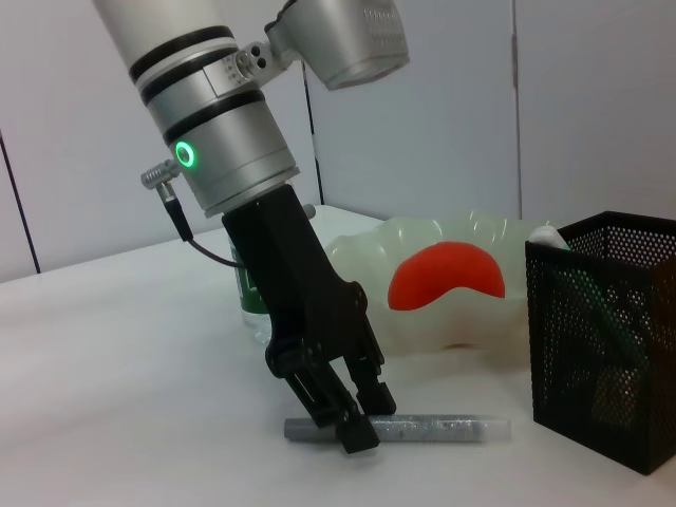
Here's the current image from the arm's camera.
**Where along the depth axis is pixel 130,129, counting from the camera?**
81.8 cm.

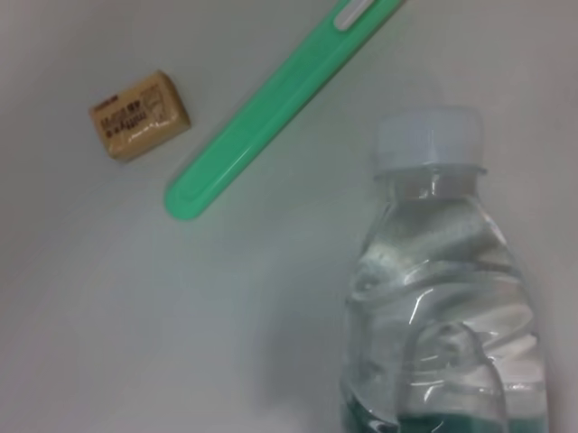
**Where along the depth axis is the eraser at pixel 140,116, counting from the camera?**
20.6 cm.

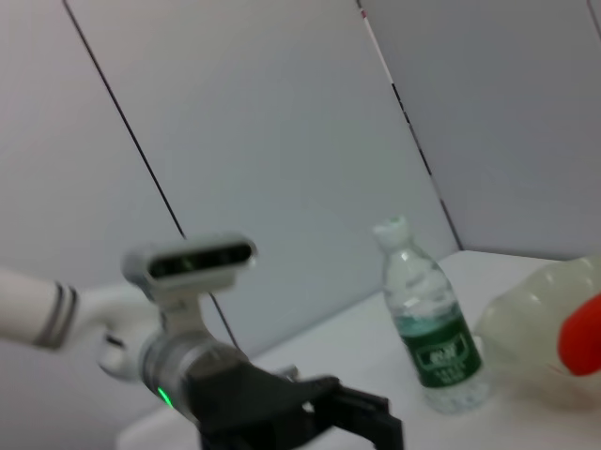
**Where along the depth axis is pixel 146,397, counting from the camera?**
82.3 cm.

